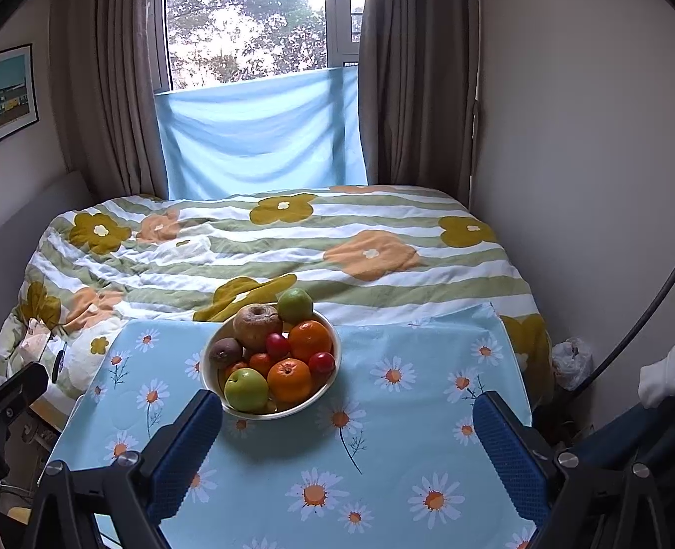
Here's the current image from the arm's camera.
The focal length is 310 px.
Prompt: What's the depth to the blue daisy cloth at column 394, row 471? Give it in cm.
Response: Depth: 29.0 centimeters.

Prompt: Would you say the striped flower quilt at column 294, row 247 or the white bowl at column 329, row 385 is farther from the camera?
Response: My answer is the striped flower quilt.

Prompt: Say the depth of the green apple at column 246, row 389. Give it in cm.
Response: Somewhere near 32.5 centimeters.

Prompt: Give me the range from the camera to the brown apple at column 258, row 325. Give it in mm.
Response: 398 millimeters from the camera.

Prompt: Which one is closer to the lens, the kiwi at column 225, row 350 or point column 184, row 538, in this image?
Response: Going with point column 184, row 538.

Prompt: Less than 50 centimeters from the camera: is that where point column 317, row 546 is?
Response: yes

